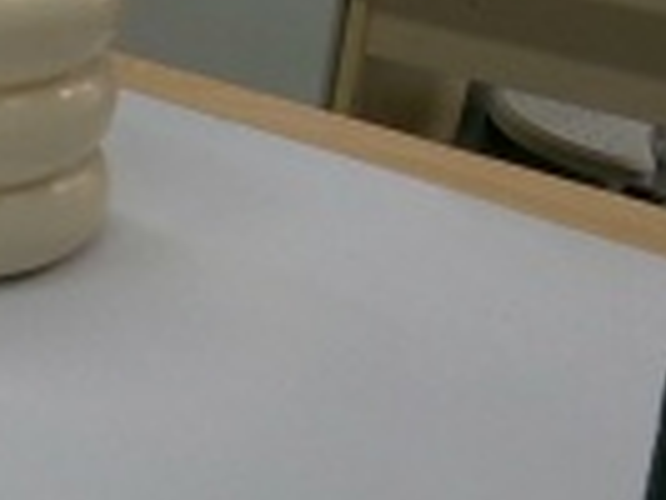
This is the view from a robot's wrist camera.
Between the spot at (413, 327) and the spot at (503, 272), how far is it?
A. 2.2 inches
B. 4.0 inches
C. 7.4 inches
A.
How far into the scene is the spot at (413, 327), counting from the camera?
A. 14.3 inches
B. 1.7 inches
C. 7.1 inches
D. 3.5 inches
A.
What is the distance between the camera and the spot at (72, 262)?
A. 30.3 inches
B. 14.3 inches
B.
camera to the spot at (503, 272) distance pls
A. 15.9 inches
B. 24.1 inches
A.
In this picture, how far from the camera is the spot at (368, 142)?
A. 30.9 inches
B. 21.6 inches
B.
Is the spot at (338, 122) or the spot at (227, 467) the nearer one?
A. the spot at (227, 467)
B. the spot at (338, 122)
A.
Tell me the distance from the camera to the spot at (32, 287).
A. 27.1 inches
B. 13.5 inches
B.
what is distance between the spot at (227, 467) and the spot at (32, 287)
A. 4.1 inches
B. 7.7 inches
A.
